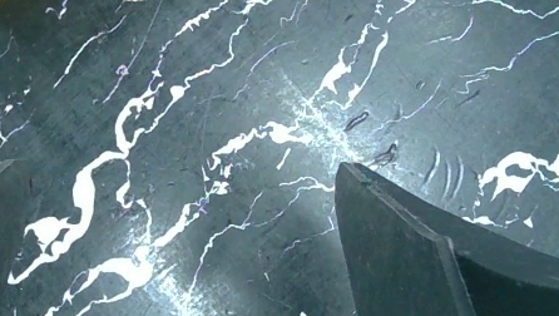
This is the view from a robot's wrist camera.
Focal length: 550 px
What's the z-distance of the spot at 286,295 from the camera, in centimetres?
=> 26.3 cm.
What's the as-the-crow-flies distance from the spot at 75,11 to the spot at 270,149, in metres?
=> 0.129 m.
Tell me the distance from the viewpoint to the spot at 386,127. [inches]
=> 10.6 in.
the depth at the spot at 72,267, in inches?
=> 10.5 in.
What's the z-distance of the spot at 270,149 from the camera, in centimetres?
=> 26.9 cm.
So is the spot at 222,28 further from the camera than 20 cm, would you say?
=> Yep.
